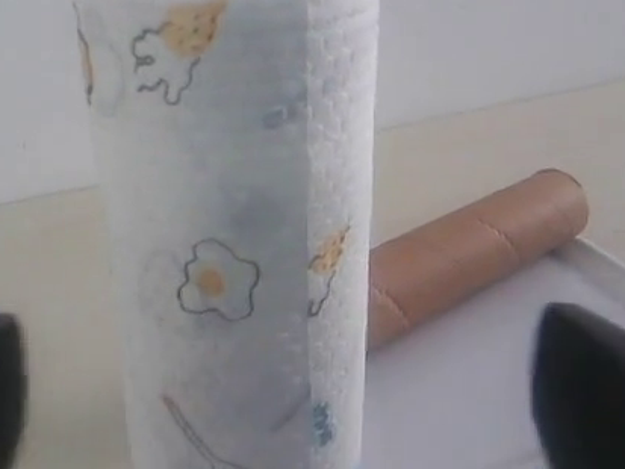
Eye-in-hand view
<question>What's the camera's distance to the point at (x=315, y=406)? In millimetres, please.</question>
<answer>222 mm</answer>
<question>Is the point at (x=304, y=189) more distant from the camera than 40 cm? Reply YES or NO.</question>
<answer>NO</answer>
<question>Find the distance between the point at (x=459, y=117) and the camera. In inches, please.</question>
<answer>29.3 in</answer>
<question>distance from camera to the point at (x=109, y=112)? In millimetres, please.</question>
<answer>183 mm</answer>
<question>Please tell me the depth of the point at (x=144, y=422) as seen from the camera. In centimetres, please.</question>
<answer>22.8 cm</answer>
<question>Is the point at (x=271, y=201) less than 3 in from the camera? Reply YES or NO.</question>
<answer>NO</answer>
